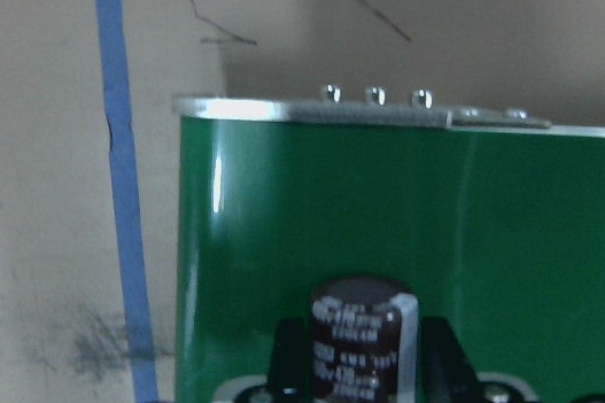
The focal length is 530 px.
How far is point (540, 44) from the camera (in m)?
0.234
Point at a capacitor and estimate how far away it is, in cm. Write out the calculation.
Pixel: (364, 316)
Edges: (312, 355), (416, 355)
Apparent size = 416 − 312 = 104 px
Physical size ≈ 2.7 cm
Distance from the camera = focal length × physical size ÷ apparent size = 530 × 2.7 ÷ 104 = 13.8 cm
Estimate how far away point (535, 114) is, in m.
0.237
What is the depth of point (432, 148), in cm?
16.0
